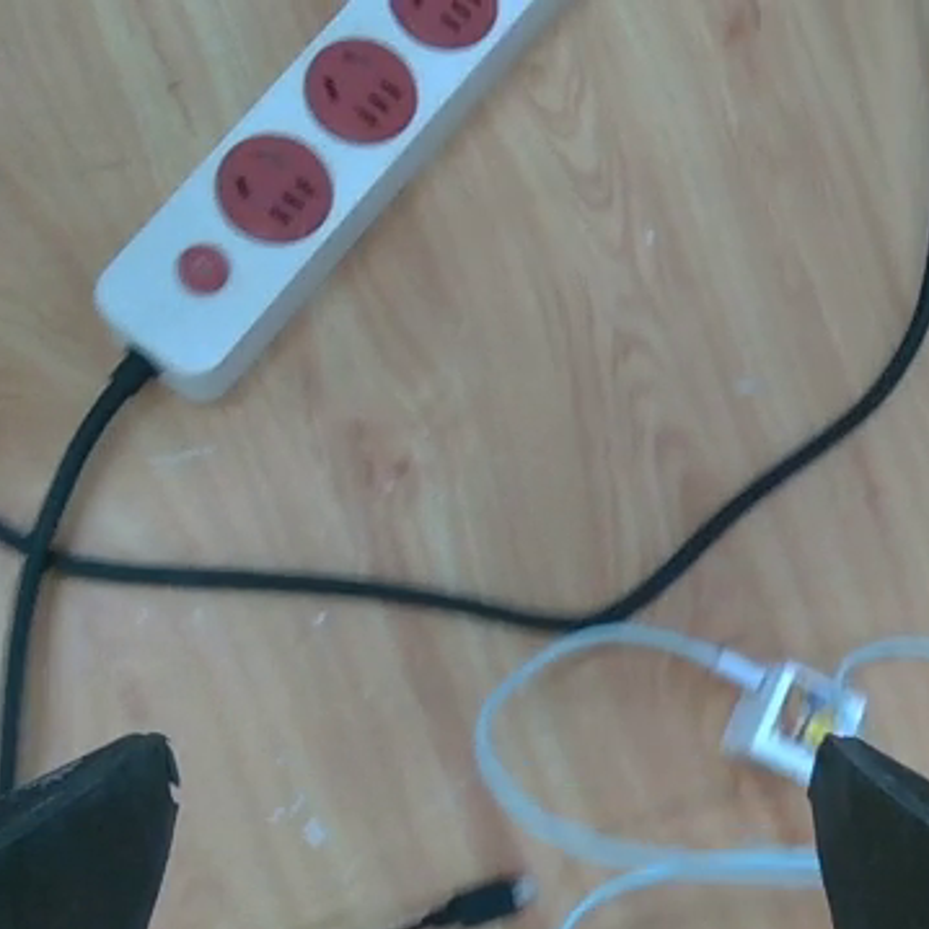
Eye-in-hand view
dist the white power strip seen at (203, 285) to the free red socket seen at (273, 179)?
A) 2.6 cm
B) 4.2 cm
B
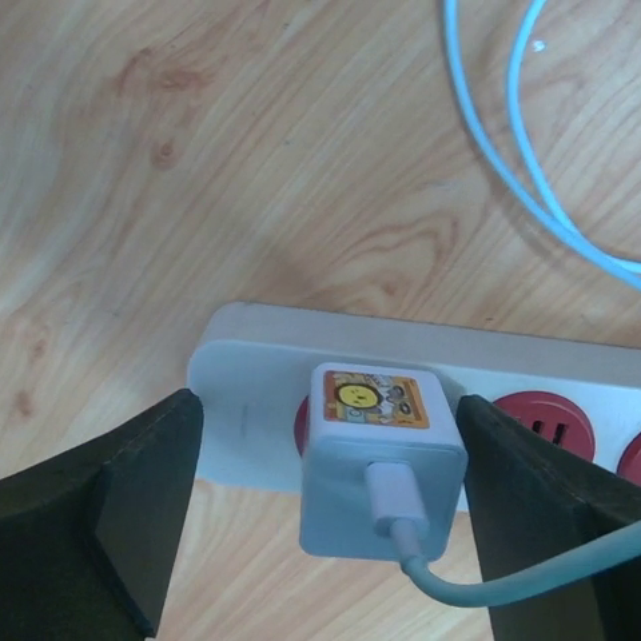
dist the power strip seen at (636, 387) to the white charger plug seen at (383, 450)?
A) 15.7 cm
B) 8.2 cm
B
